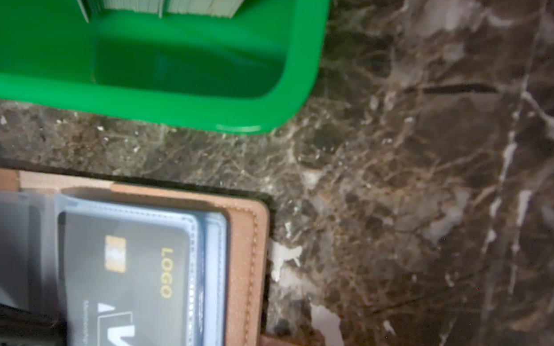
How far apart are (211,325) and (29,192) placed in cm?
8.6

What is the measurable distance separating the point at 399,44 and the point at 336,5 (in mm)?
21

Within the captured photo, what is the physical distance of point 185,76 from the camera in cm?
10.1

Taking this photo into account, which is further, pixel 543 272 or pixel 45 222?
pixel 45 222

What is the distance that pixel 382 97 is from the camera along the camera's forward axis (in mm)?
87

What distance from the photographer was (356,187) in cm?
8.8

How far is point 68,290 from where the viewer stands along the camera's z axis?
3.93 inches

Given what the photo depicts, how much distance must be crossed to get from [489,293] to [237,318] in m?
0.071

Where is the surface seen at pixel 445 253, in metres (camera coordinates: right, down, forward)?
(0.046, 0.021, 0.082)

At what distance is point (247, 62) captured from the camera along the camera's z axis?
9.6 cm

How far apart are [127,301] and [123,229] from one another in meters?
0.023

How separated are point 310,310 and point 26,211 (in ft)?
0.360

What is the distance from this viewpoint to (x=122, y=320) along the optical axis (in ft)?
0.307

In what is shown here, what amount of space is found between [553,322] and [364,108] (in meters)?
0.071

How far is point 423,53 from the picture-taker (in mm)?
85

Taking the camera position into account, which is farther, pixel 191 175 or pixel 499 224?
pixel 191 175

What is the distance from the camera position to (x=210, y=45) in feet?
0.324

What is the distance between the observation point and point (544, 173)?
0.256 ft

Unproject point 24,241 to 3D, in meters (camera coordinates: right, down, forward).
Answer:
(-0.096, 0.024, 0.107)

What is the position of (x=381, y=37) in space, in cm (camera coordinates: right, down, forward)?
(2.8, -3.4, 8.8)
